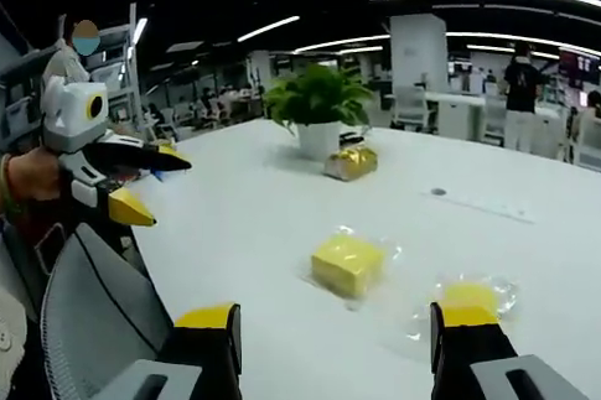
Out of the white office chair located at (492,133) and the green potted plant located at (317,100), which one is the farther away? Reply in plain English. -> The white office chair sits farther back.
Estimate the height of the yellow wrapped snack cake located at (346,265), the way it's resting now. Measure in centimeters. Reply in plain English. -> I'd say 4.1 centimetres.
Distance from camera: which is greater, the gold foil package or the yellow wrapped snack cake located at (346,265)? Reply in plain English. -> Looks like the gold foil package.
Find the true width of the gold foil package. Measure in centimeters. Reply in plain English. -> It's about 8.8 centimetres across.
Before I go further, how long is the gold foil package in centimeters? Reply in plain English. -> About 15.2 centimetres, I think.
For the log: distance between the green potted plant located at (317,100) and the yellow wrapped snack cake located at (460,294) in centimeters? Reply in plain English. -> 65.6 centimetres or so.
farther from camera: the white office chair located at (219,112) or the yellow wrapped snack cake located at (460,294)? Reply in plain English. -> The farther one is the white office chair.
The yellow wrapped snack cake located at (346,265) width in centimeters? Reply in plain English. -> roughly 9.5 centimetres
